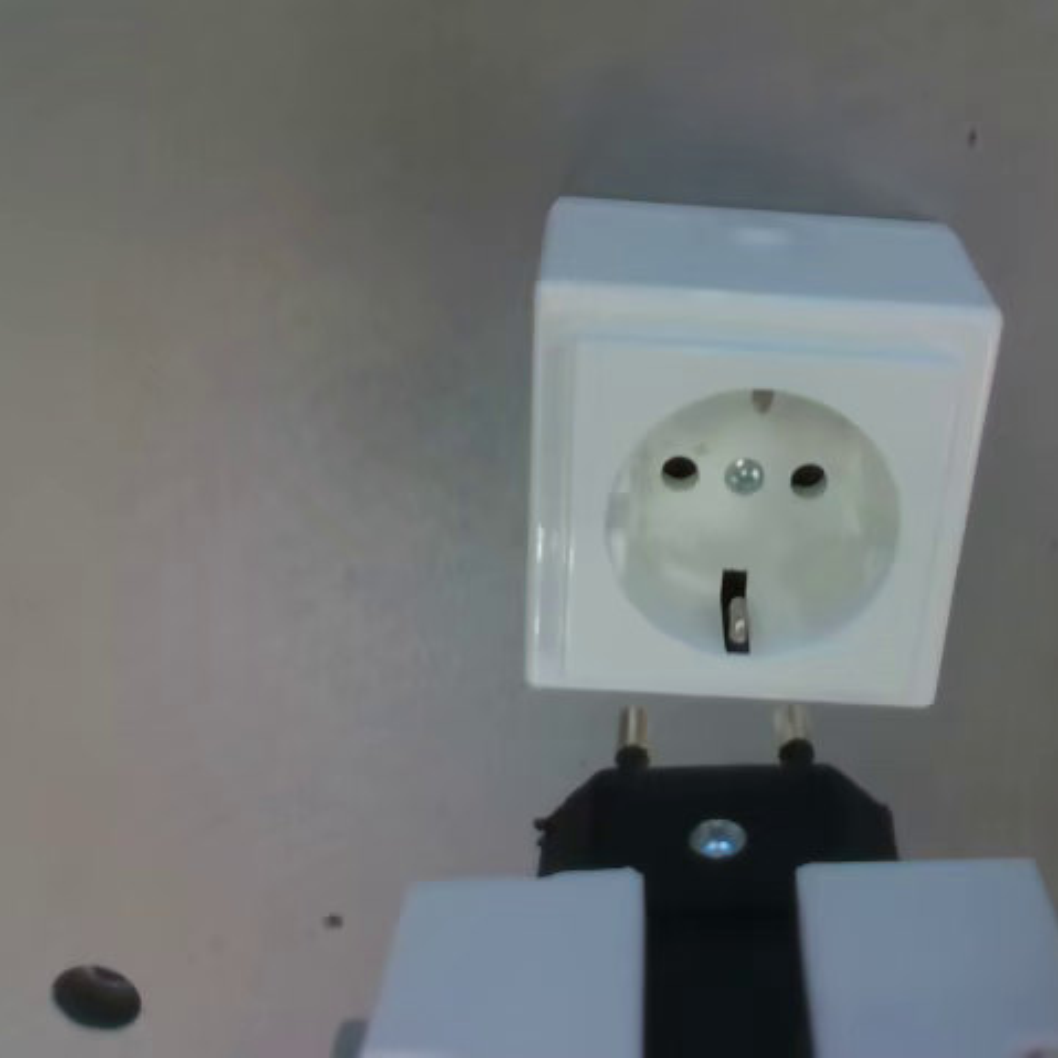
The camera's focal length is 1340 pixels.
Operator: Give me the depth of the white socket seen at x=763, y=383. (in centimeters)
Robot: It's about 16.9 centimetres away.
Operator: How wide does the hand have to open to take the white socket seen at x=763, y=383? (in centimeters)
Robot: That'd be about 5.8 centimetres.
